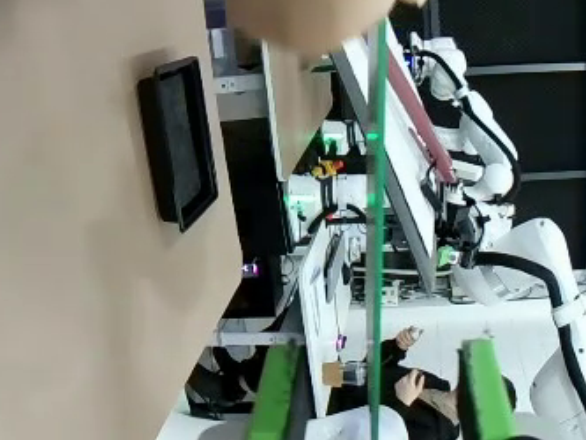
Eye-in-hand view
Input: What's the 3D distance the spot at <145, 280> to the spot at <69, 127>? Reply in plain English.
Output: Straight-line distance, the spot at <145, 280> to the spot at <69, 127>: 0.205 m.
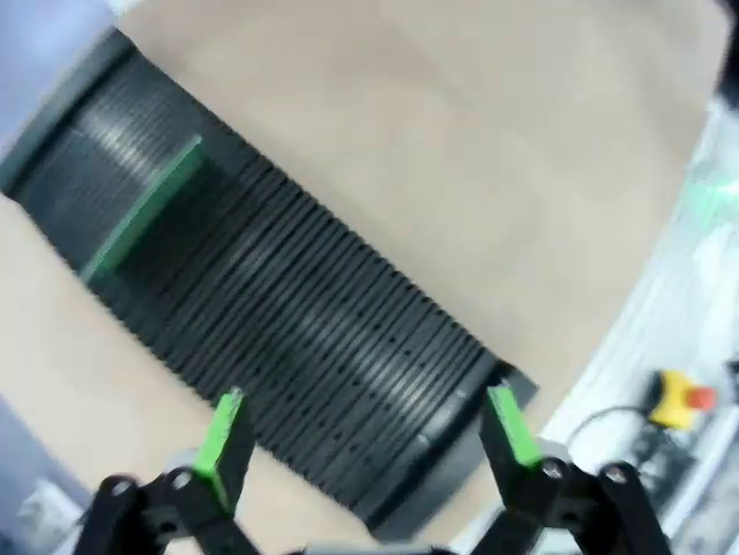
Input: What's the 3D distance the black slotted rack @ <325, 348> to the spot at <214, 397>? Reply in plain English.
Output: Straight-line distance, the black slotted rack @ <325, 348> to the spot at <214, 397>: 0.096 m.
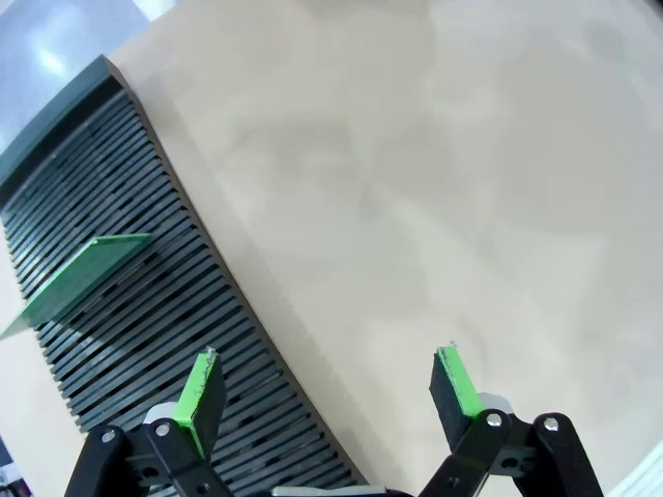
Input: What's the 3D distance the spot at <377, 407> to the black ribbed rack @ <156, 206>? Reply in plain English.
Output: Straight-line distance, the spot at <377, 407> to the black ribbed rack @ <156, 206>: 0.207 m.
